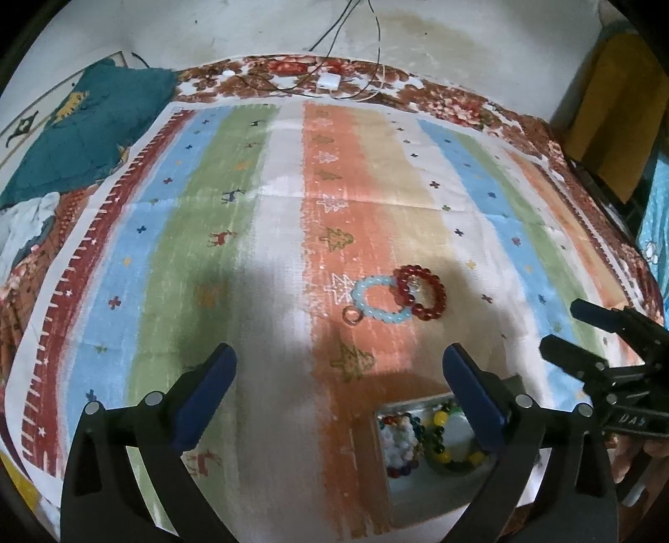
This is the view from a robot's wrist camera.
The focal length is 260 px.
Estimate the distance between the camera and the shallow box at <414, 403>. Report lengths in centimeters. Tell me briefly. Somewhere near 16.2 cm.
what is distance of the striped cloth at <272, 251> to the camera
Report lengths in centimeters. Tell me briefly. About 29.0 cm from the camera.
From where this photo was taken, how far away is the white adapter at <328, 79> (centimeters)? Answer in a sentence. I'd estimate 67.4 cm.
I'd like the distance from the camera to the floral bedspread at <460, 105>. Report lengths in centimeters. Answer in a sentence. It's about 74.1 cm away.
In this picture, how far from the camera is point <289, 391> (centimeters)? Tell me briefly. Looks like 20.6 cm.
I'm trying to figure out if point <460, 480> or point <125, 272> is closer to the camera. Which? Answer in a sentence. Point <460, 480> is the nearer one.
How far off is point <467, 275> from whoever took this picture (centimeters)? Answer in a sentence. It's 31.9 cm away.
